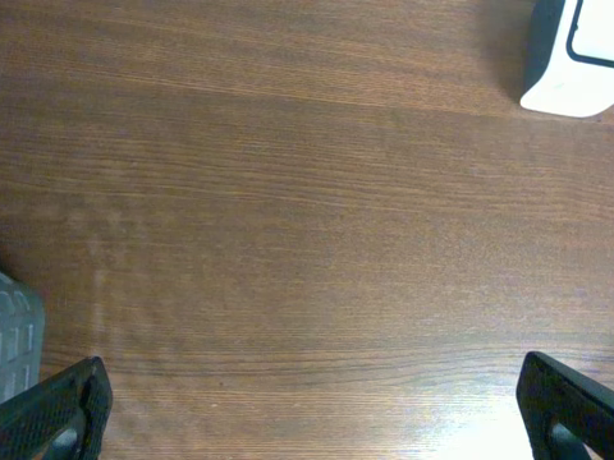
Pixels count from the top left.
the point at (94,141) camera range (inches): 15.4
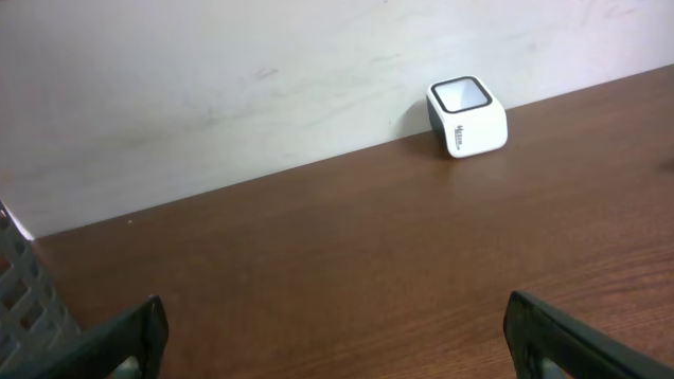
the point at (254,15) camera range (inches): 20.6
